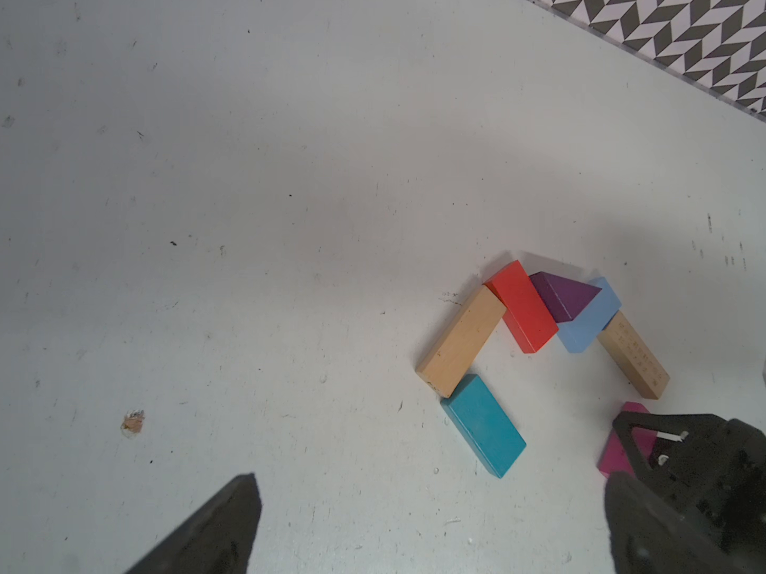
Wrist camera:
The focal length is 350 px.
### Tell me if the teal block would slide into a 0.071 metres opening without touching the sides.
yes

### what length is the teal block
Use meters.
approx. 0.061 metres

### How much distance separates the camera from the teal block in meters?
approx. 0.235 metres

